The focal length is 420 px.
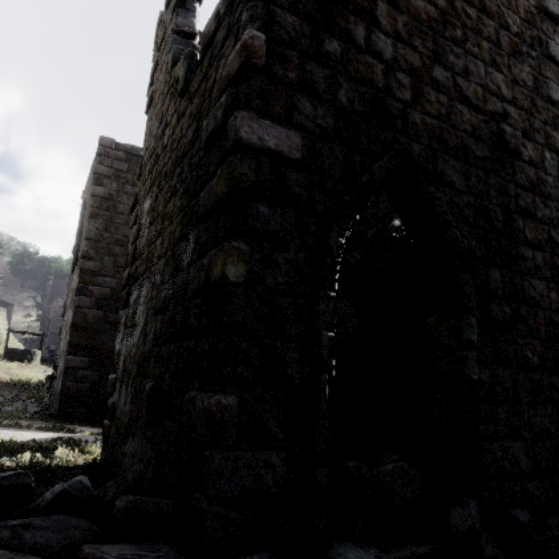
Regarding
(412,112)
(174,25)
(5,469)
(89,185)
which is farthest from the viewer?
(89,185)

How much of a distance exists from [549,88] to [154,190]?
655 cm

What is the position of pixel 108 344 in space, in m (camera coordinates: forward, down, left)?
(14.96, 2.34, 6.11)

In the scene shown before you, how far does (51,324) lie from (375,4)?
4641 centimetres

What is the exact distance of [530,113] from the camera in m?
6.42

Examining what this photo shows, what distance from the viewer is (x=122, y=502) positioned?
137 inches

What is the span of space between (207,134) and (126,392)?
14.1 feet

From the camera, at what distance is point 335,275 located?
4.06 metres

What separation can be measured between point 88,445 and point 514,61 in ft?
34.6

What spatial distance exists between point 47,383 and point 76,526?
2185 centimetres

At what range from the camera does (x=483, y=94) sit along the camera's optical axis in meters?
5.90

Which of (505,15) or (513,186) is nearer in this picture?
(513,186)

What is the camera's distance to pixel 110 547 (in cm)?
279

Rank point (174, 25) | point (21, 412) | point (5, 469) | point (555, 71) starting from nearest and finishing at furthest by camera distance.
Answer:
1. point (5, 469)
2. point (555, 71)
3. point (174, 25)
4. point (21, 412)

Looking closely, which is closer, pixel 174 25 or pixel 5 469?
pixel 5 469

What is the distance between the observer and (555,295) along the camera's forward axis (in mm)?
5899

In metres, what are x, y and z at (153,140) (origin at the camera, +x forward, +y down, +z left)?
(8.42, -2.73, 2.49)

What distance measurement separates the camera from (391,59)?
5.07 metres

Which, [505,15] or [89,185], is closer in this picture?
[505,15]

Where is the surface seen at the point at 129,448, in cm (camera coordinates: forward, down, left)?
(587, 238, 212)

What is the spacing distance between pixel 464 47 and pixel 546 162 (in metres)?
2.09

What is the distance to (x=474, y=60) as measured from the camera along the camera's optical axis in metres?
5.93

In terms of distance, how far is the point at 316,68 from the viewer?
14.7 ft
